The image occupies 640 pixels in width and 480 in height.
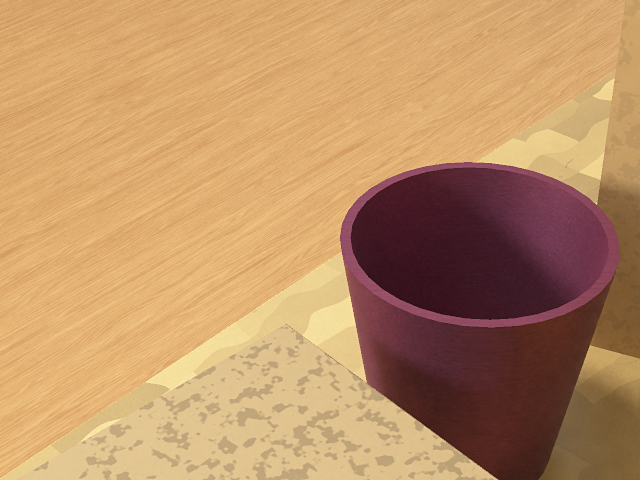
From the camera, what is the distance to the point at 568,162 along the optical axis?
521mm

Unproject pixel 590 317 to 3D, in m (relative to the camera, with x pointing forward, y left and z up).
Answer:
(0.329, -0.072, -0.021)

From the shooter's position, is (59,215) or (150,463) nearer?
(150,463)

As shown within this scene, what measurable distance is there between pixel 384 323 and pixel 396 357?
0.012m

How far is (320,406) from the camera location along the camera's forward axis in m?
0.303

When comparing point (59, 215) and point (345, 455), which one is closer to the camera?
point (345, 455)

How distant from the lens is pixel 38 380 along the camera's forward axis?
1465mm

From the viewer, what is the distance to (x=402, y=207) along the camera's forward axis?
372 millimetres

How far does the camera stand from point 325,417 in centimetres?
30.0

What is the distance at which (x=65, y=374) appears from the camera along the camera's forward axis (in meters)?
1.473

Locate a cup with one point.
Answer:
[479, 271]

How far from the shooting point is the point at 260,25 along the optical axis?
220.4cm

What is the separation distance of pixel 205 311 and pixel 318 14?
84.9 cm

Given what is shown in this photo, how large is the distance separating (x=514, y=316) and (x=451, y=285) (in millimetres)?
22

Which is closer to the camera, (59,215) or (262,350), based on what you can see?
(262,350)

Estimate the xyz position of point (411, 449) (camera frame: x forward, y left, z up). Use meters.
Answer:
(0.291, -0.022, -0.049)

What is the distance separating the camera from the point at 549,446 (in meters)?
0.367

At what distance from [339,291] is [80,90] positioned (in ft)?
5.393
